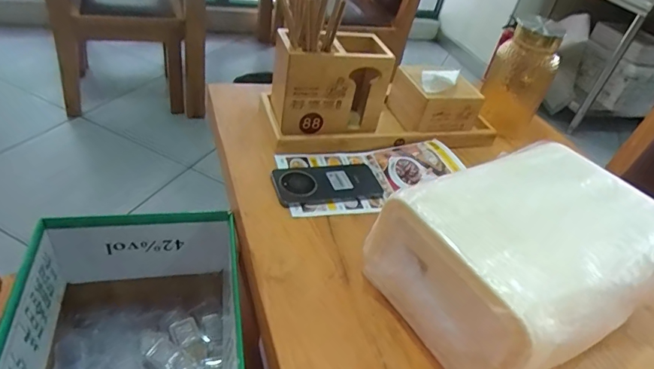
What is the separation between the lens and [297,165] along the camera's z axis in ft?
2.19

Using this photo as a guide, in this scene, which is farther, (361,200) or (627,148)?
(627,148)

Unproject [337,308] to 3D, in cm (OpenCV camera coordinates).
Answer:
(1.2, 13.8, 48.6)

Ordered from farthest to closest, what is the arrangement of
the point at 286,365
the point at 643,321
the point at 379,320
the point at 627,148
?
the point at 627,148 → the point at 643,321 → the point at 379,320 → the point at 286,365

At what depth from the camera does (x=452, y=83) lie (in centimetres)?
72.8

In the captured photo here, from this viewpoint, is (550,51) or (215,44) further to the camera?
(215,44)

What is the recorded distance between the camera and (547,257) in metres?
0.42

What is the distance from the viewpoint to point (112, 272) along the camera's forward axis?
2.110ft

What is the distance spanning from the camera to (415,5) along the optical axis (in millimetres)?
2137

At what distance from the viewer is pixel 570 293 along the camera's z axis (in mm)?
388

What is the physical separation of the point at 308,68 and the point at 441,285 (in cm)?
36.7

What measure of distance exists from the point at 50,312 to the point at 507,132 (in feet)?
2.75

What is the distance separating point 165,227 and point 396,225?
0.34 m

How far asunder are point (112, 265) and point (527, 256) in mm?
552

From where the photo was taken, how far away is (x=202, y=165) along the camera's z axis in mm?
1750

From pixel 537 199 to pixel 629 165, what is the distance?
919mm

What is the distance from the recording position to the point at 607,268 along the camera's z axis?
0.42m

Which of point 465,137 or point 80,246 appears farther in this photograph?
point 465,137

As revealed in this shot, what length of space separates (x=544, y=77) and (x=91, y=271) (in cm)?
83.6

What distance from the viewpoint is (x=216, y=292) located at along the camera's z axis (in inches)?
28.21

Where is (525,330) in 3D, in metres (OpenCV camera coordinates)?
(0.161, 0.119, 0.353)

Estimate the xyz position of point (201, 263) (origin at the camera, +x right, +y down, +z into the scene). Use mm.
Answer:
(-196, 124, 682)

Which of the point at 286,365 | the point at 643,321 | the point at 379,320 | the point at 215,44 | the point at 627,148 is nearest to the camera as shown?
the point at 286,365
